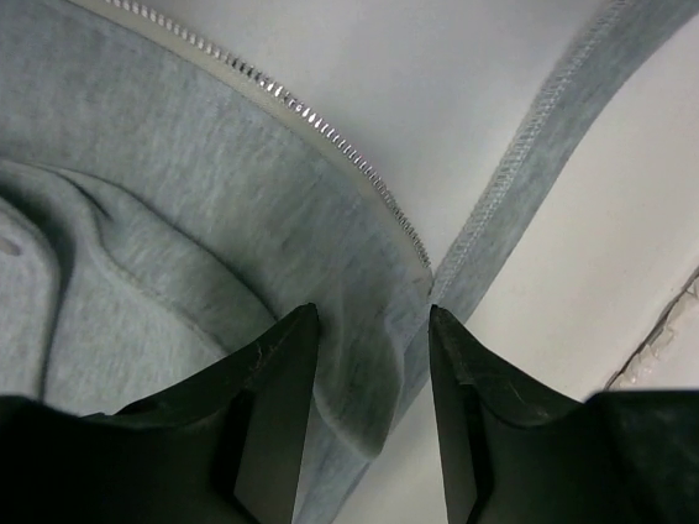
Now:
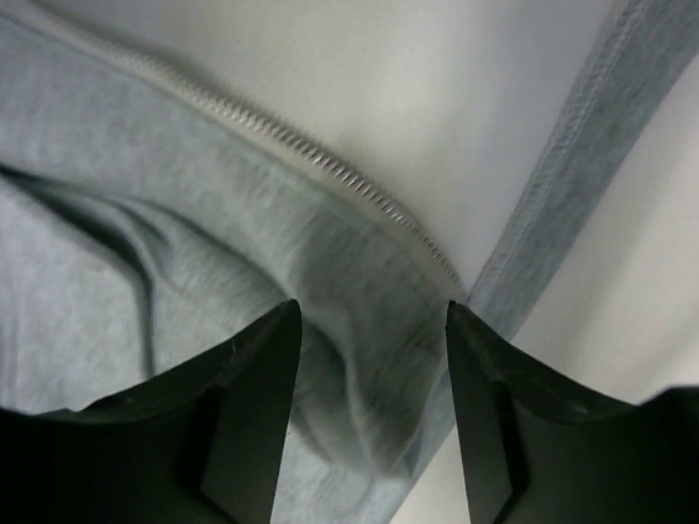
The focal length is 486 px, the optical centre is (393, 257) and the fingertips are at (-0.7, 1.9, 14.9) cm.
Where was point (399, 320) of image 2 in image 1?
[375, 292]
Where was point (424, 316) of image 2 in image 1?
[395, 290]
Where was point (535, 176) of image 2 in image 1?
[504, 160]
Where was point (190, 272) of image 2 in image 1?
[139, 245]
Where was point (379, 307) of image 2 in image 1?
[360, 279]
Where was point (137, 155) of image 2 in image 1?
[94, 116]
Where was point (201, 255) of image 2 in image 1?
[154, 228]
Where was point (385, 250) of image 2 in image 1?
[370, 225]
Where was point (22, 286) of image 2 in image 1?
out of view
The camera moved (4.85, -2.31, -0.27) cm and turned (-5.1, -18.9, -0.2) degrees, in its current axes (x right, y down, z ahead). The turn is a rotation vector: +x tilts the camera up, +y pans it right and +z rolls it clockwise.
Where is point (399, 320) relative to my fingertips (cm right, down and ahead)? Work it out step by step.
Same point in image 1: (375, 292)
Lens distortion: small
Without the rotation = (375, 292) rotated by (5.1, 18.9, 0.2) degrees = (539, 249)
Disparity in x = 539 - 399 = 140 px
Pixels from centre = 539 - 393 = 146 px
Depth = (focal length × move right - pixels from centre × move ahead) / disparity = (486 × 4.85 - 146 × (-0.27)) / 140 = (2357.1 - (-39.42)) / 140 = 2396.52 / 140 = 17.1 cm
Right of the camera = (x - centre x) × depth / focal length = (399 - 393) × 17.1 / 486 = 0.2 cm
Down from the camera = (y - centre y) × depth / focal length = (320 - 257) × 17.1 / 486 = 2.2 cm
Offset = (right, down, depth) - fingertips = (0.2, 2.2, 17.1) - (-0.7, 1.9, 14.9) = (0.9, 0.3, 2.2) cm
Between the fingers? no
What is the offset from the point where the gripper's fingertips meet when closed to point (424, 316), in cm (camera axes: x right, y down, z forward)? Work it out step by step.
Same point in image 1: (395, 290)
Lens distortion: small
Without the rotation = (395, 290) rotated by (5.1, 18.9, 0.2) degrees = (562, 247)
Disparity in x = 562 - 424 = 138 px
Pixels from centre = 562 - 393 = 169 px
Depth = (focal length × move right - pixels from centre × move ahead) / disparity = (486 × 4.85 - 169 × (-0.27)) / 138 = (2357.1 - (-45.63)) / 138 = 2402.73 / 138 = 17.4 cm
Right of the camera = (x - centre x) × depth / focal length = (424 - 393) × 17.4 / 486 = 1.1 cm
Down from the camera = (y - centre y) × depth / focal length = (316 - 257) × 17.4 / 486 = 2.1 cm
Offset = (right, down, depth) - fingertips = (1.1, 2.1, 17.4) - (-0.7, 1.9, 14.9) = (1.8, 0.2, 2.5) cm
Between the fingers? no
